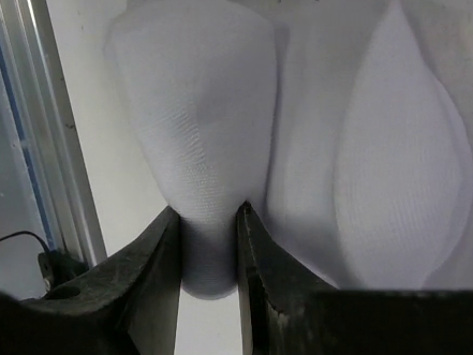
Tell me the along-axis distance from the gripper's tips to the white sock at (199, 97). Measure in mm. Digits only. 7
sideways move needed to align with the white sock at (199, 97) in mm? left 2
